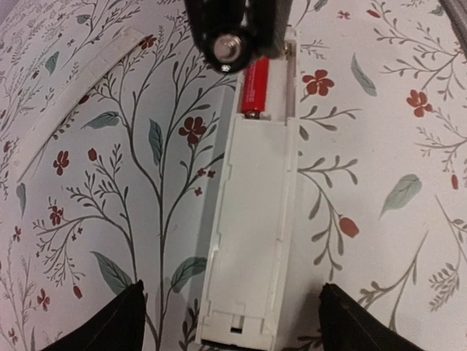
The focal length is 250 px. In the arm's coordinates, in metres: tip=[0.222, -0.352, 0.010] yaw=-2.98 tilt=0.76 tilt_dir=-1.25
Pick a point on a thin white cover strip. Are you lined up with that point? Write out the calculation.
Thin white cover strip: pixel (74, 102)
Where the gripper would land if lowered straight down: (232, 298)
Error right in the image ≈ -0.118 m
Error up in the image ≈ 0.116 m
Image right, in the arm's axes = (cos(yaw), sin(yaw)) = (cos(-2.98), sin(-2.98)) = (-0.987, -0.161)
Image up, in the arm's axes = (-sin(yaw), cos(yaw)) = (0.161, -0.987)
Move = error right · image right + error up · image up = -0.118 · (-0.987, -0.161) + 0.116 · (0.161, -0.987) = (0.135, -0.095) m
Goal = tip + move = (0.222, -0.352) + (0.135, -0.095) = (0.357, -0.447) m
Length of the move = √(0.135² + (-0.095)²) = 0.165 m
Lined up (within 0.02 m)? 0.165 ≥ 0.02, so no
